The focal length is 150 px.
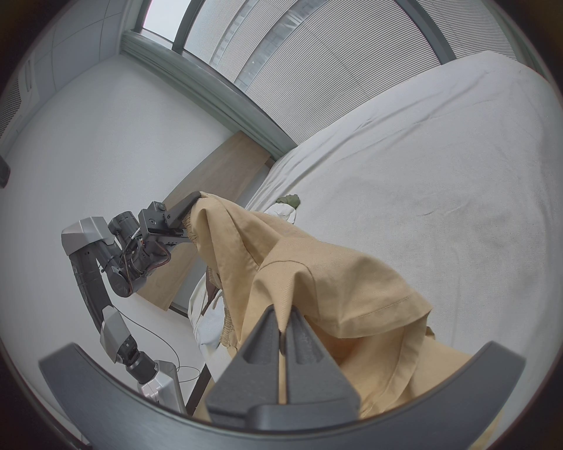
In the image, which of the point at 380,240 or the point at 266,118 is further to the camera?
the point at 266,118

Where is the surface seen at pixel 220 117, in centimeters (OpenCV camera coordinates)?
(-57.6, -102.1, 119.6)

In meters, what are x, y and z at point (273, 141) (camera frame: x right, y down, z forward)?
(-0.067, -0.743, 1.247)

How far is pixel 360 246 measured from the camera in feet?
0.80

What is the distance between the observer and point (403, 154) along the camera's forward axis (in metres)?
0.27

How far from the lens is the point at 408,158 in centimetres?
25.1

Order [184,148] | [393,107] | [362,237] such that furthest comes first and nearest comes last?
[184,148] → [393,107] → [362,237]

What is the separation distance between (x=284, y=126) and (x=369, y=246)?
1.35 m

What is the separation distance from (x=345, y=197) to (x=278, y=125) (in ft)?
4.02

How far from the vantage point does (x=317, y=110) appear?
3.242ft

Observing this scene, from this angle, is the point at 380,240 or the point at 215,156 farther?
the point at 215,156

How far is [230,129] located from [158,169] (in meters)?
0.78

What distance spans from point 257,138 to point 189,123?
0.63 metres

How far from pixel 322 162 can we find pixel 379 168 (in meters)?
0.30

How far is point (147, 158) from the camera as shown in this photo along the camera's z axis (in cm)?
81.0

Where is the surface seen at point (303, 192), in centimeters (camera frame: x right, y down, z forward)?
(8.2, -12.2, 54.8)

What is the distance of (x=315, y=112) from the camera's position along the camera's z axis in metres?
1.01

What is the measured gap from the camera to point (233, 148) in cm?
118.6

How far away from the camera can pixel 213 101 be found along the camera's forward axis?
1.03m

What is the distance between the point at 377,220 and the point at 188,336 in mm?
1196

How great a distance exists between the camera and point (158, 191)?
33.14 inches

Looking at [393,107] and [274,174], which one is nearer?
[393,107]

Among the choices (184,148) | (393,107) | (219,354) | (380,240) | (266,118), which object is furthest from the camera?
(266,118)
